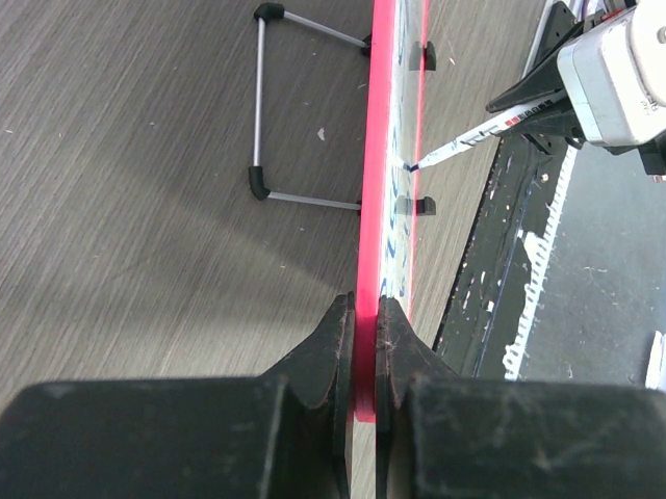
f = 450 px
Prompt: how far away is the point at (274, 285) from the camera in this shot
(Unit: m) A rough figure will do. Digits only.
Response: 0.35

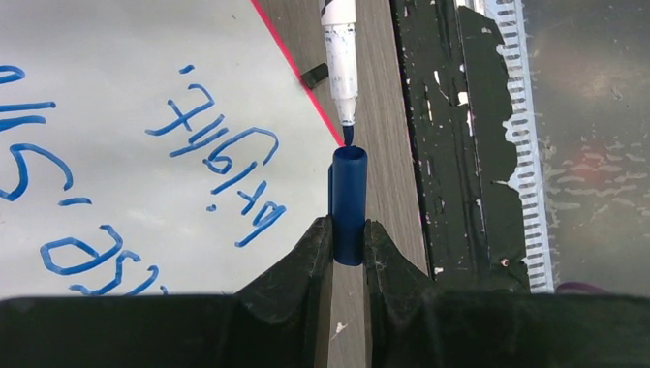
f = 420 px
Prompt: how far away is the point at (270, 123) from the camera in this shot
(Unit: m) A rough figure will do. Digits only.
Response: 0.34

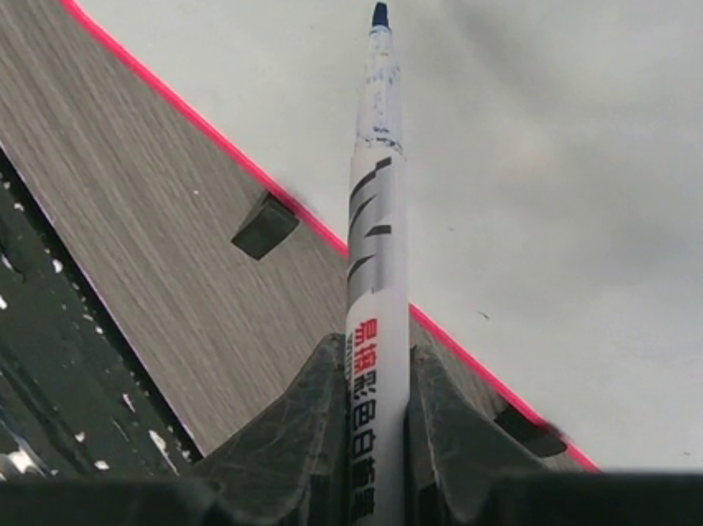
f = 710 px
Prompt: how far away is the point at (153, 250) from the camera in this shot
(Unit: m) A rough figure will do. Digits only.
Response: 0.29

